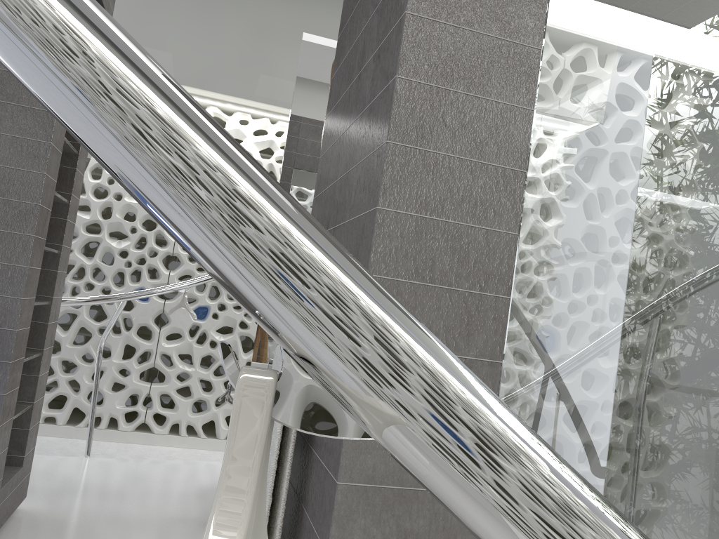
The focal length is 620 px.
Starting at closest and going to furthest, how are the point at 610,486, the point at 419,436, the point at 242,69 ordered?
the point at 419,436 < the point at 610,486 < the point at 242,69

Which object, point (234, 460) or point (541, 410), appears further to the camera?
point (541, 410)

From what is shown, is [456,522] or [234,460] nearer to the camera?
[234,460]

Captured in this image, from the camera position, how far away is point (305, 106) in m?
3.66

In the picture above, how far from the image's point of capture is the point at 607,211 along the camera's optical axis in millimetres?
1352

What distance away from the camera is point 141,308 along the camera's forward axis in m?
5.51

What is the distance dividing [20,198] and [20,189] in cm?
4

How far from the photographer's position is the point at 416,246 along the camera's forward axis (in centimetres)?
124

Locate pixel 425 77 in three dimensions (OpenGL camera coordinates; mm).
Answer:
(134, 386, -1253)

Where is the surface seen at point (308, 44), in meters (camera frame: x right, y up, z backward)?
(-0.30, 1.33, -3.68)

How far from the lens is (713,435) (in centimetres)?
140

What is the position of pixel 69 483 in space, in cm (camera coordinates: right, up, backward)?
(-174, -129, -373)

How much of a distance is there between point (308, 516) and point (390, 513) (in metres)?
0.25

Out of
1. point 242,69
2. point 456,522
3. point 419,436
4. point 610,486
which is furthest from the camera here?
point 242,69

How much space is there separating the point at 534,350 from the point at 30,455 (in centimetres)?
293

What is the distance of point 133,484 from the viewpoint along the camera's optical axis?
12.8ft

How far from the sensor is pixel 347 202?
58.8 inches

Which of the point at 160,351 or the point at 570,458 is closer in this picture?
the point at 570,458

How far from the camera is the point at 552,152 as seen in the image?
52.0 inches

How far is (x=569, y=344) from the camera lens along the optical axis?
132cm

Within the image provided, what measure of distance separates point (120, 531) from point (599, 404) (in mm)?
2697

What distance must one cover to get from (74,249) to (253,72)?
2189mm

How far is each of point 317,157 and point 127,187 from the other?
3.41m
